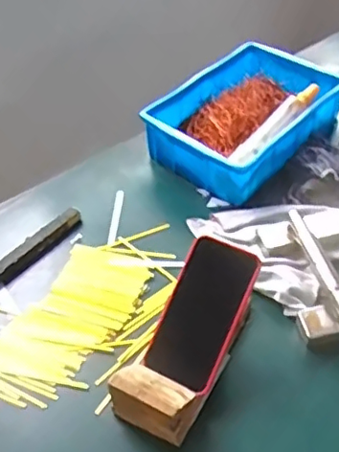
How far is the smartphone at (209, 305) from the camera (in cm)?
64.8
